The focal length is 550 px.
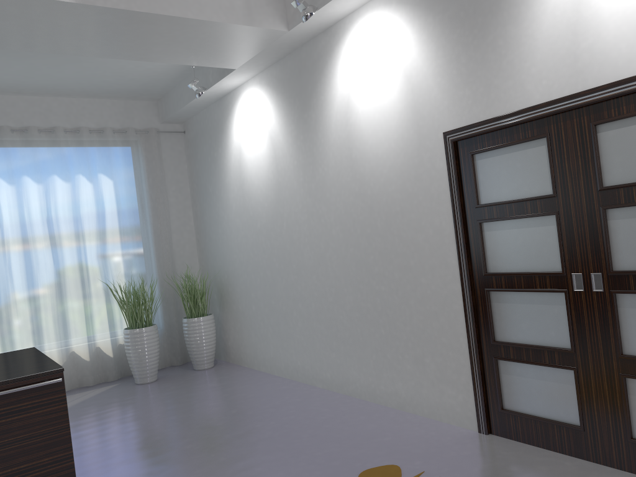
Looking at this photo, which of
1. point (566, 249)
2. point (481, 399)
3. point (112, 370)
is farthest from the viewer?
point (112, 370)

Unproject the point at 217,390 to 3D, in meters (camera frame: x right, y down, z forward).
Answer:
(-1.04, 1.57, 5.68)

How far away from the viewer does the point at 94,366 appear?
6620 mm

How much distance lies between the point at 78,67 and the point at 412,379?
15.0 ft

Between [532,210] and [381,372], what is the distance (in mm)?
1956

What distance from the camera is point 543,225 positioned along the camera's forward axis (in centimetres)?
325

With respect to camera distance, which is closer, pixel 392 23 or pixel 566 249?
pixel 566 249

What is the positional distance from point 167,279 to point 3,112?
271 cm

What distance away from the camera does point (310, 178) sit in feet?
16.8

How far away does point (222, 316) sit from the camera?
7045mm

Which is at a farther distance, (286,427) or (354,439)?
(286,427)

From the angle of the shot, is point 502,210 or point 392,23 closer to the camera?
point 502,210

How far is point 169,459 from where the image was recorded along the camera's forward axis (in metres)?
3.93

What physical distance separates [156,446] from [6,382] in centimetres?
145

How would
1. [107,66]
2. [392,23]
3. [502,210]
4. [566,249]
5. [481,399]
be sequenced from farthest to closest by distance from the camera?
[107,66] > [392,23] > [481,399] > [502,210] > [566,249]

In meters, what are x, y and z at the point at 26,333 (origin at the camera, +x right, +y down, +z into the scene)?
(-3.29, 1.08, 6.22)

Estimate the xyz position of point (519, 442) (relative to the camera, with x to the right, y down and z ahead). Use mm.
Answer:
(1286, 1302, 3515)

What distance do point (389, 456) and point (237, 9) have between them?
3.50 m

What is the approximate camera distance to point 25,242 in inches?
248

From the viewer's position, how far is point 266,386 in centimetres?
562

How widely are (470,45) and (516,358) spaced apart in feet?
6.56

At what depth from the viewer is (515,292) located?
3452 mm

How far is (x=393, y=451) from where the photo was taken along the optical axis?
3606mm
